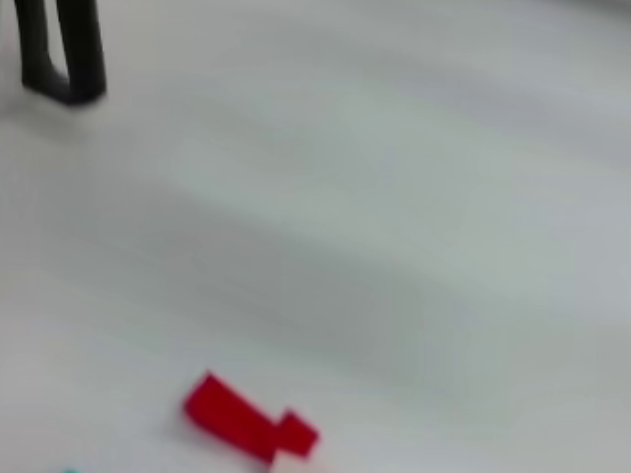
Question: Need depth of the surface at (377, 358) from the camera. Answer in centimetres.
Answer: 45.1 cm, roughly.

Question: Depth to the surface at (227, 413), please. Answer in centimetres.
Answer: It's roughly 39.5 cm from the lens.

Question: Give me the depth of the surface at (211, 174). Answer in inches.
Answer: Roughly 21.6 in.

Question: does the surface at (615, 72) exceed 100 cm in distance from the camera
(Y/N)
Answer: N

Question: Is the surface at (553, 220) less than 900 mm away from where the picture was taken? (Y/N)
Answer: Y

